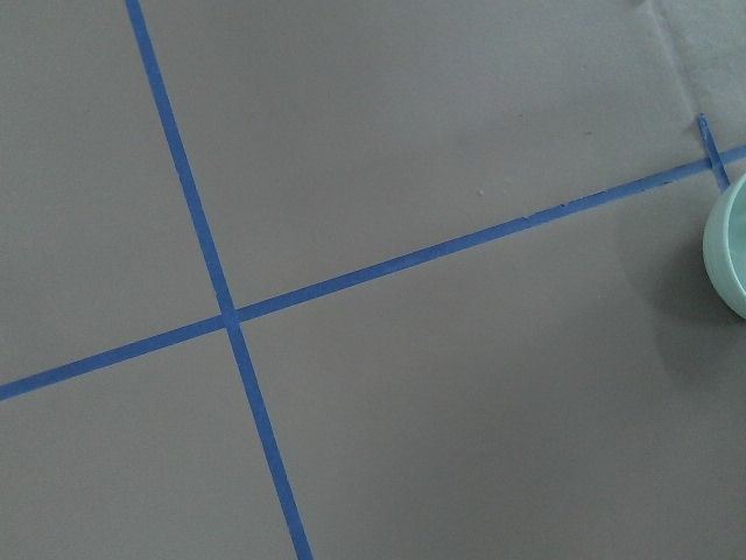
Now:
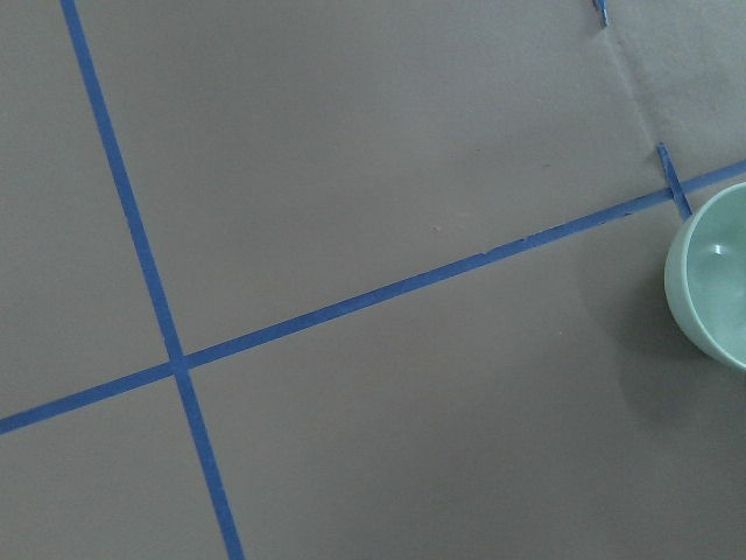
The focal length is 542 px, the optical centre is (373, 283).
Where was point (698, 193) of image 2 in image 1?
[737, 164]
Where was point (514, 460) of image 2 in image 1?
[552, 418]
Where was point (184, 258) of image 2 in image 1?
[236, 215]
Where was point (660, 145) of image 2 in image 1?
[700, 116]
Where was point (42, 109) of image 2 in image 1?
[97, 65]
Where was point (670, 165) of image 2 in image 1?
[710, 135]
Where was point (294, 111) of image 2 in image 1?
[343, 73]
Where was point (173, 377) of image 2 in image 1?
[224, 330]
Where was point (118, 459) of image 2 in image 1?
[171, 407]
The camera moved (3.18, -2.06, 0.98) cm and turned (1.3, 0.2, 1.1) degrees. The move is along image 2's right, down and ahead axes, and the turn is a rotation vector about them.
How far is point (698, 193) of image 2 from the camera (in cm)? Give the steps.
In image 1: (737, 164)
Lens distortion: small
Without the rotation = (737, 164) rotated by (-1.3, -0.2, -1.1) degrees = (730, 170)
Shift in x = 730 - 698 = 32 px
Pixels from centre = 730 - 373 = 357 px
Depth = (focal length * move right - pixels from centre * move ahead) / shift = (542 * 3.18 - 357 * 0.98) / 32 = (1723.56 - 349.86) / 32 = 1373.7 / 32 = 42.9 cm
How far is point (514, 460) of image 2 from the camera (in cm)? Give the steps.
In image 1: (552, 418)
Lens distortion: small
Without the rotation = (552, 418) rotated by (-1.3, -0.2, -1.1) degrees = (554, 428)
Shift in x = 554 - 514 = 40 px
Pixels from centre = 554 - 373 = 181 px
Depth = (focal length * move right - pixels from centre * move ahead) / shift = (542 * 3.18 - 181 * 0.98) / 40 = (1723.56 - 177.38) / 40 = 1546.18 / 40 = 38.7 cm
